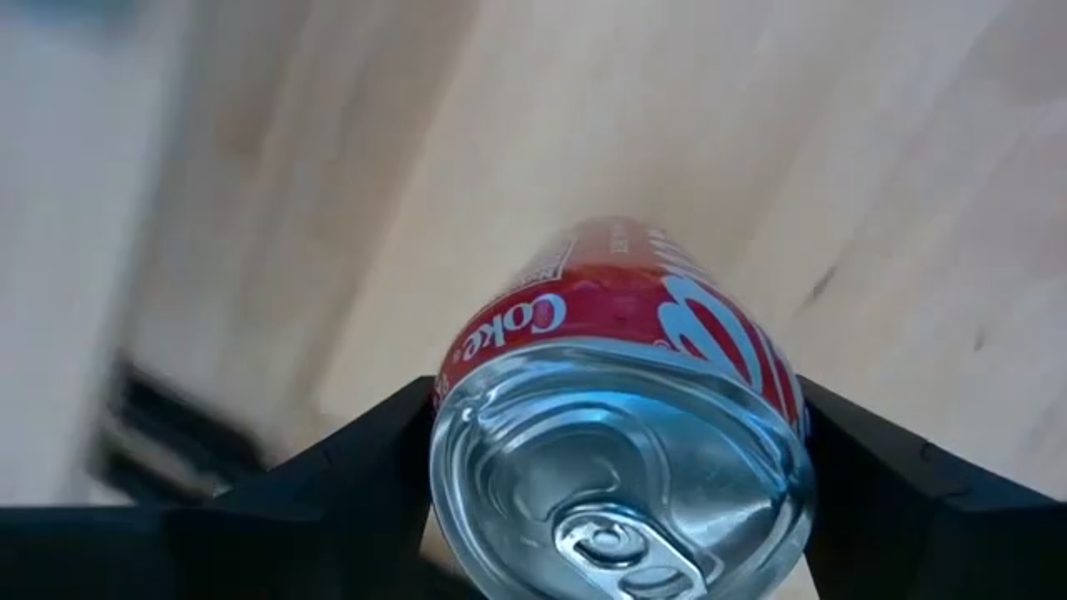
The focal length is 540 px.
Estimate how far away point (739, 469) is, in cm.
7.4
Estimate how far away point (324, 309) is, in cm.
34.9
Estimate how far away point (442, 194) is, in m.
0.321
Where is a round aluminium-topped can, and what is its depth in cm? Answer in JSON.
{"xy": [624, 480], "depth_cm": 7.5}
